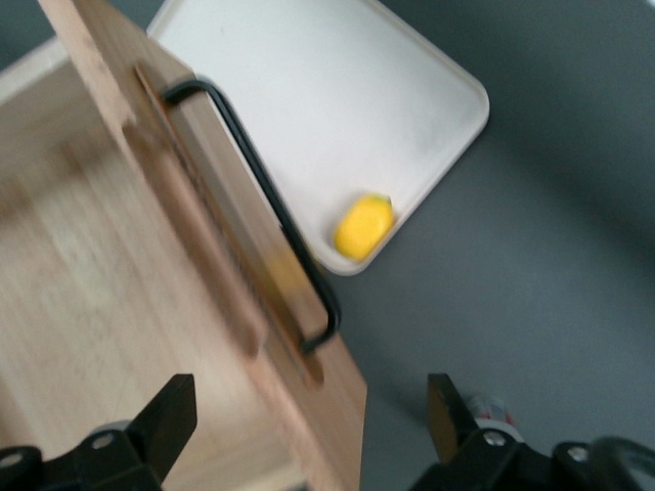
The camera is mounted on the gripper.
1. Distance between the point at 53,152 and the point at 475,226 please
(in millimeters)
Approximately 411 millimeters.
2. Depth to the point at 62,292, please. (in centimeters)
Approximately 30.7 centimeters.
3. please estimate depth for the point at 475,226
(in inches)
Approximately 18.0 inches.
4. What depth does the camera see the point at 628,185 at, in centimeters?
Approximately 42.9 centimeters.
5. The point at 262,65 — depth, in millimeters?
Approximately 465 millimeters.
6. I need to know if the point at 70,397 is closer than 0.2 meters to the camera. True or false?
False.
